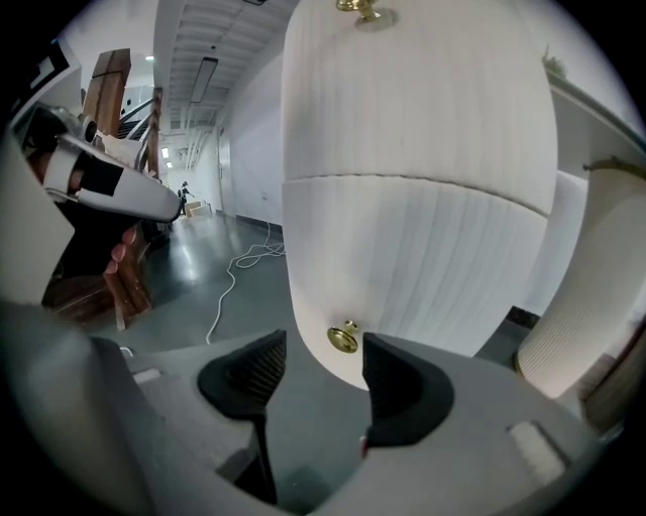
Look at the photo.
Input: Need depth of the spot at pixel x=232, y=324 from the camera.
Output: 523 mm
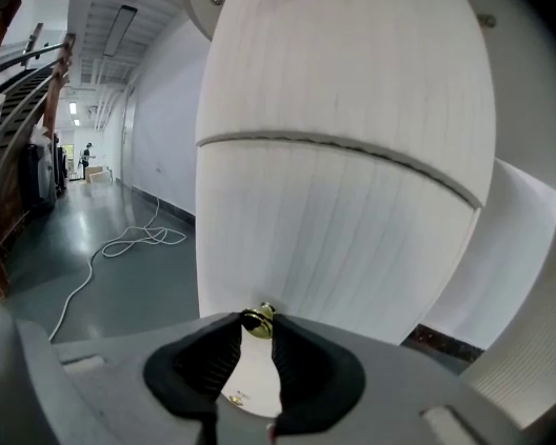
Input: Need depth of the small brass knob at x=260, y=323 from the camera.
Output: 93 mm
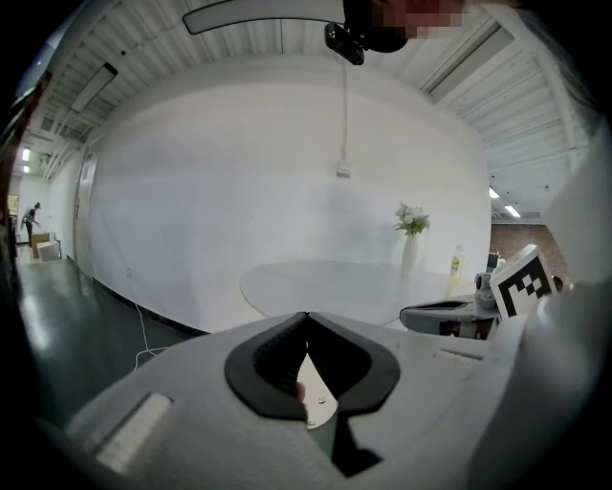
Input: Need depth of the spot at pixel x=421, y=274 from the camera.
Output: 753 mm
